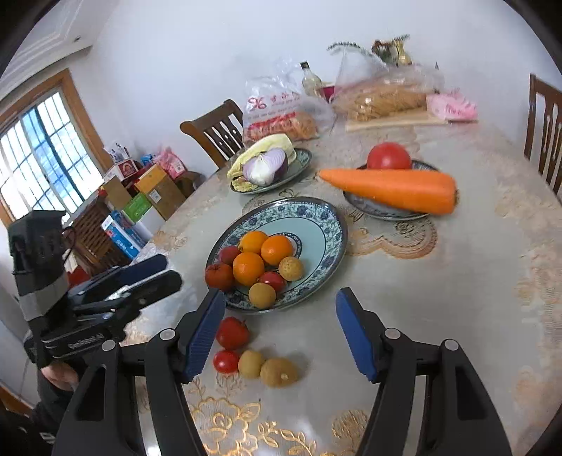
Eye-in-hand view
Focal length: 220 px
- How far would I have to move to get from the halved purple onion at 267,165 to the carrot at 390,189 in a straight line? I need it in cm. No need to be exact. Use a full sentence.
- From the halved purple onion at 267,165 to the carrot at 390,189 it is 23 centimeters.
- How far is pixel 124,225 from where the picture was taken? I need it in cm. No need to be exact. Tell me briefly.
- The z-distance from the camera to pixel 124,225 is 134 centimeters.
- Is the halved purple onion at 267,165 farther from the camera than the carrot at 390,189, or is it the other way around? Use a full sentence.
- In this photo, of the halved purple onion at 267,165 and the carrot at 390,189, the more distant one is the halved purple onion.
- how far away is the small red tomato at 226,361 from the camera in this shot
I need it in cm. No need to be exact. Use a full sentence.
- The small red tomato at 226,361 lies at roughly 16 centimeters from the camera.
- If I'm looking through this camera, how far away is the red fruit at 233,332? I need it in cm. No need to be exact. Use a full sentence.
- Measured from the camera, the red fruit at 233,332 is 17 centimeters away.
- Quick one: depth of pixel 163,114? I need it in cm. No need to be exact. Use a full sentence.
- From the viewpoint of this photo, pixel 163,114 is 135 centimeters away.
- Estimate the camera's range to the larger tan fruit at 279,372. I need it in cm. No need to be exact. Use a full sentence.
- The z-distance from the camera to the larger tan fruit at 279,372 is 13 centimeters.
